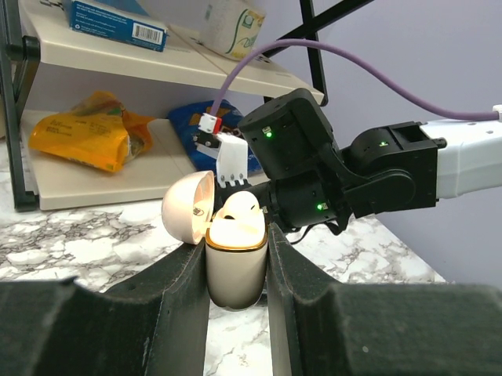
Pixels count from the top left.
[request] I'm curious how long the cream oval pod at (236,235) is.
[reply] 4.8 cm
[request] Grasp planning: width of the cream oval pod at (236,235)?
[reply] 2.1 cm
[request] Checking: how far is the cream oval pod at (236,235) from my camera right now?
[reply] 11.0 cm
